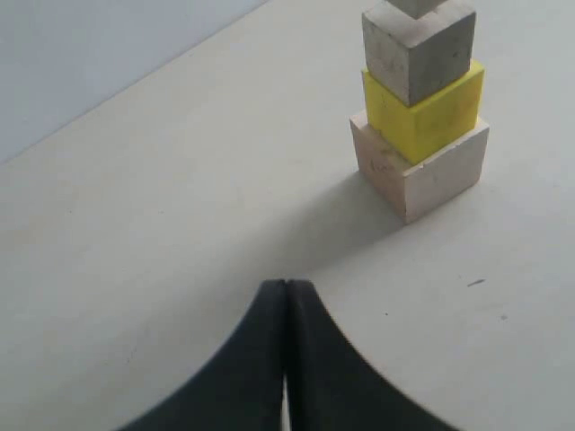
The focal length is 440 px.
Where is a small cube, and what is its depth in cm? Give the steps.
Position in the image: (416, 57)
Edge pixels: (366, 54), (471, 51)
Apparent size = √((471 − 366)² + (54 − 51)²) = 105 px
Physical size ≈ 6.6 cm
Depth = focal length × physical size ÷ apparent size = 440 × 6.6 ÷ 105 = 27.7 cm
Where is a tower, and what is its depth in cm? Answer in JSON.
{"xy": [420, 134], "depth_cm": 31.7}
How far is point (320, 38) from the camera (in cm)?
57.7
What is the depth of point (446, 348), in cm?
34.3
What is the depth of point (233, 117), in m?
0.542
